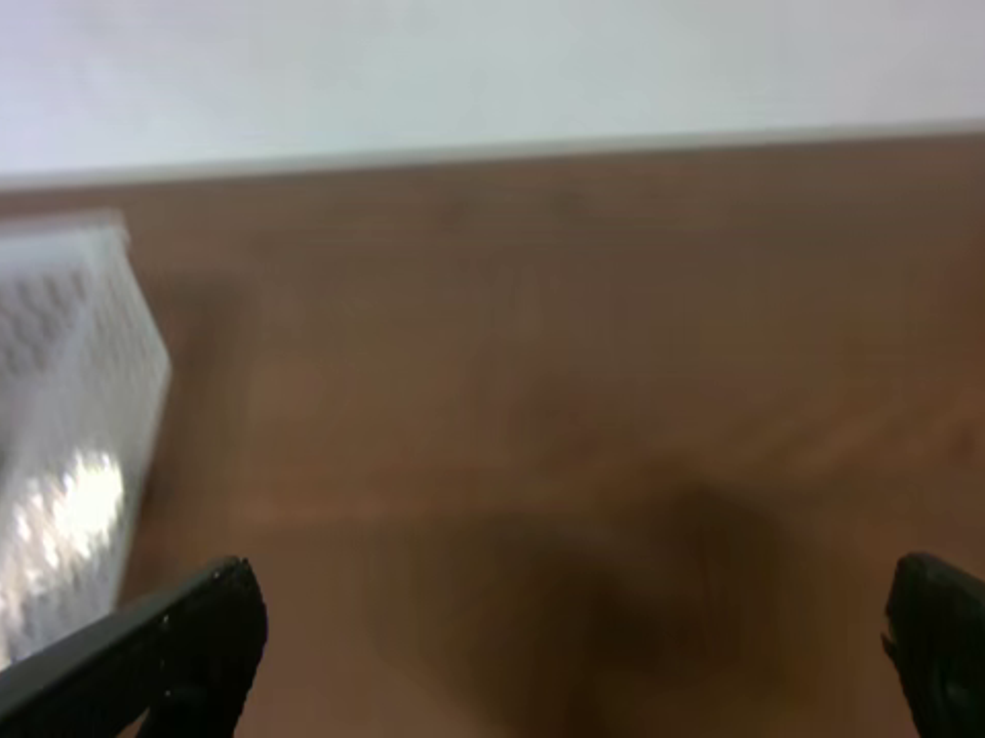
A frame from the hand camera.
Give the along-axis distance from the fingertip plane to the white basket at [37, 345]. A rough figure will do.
Roughly 0.25 metres ahead of the tips.
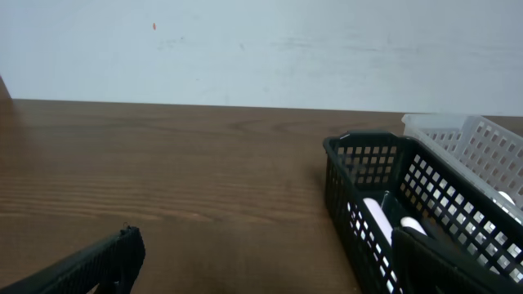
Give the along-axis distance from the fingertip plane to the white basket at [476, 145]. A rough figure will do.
Roughly 0.28 metres ahead of the tips.
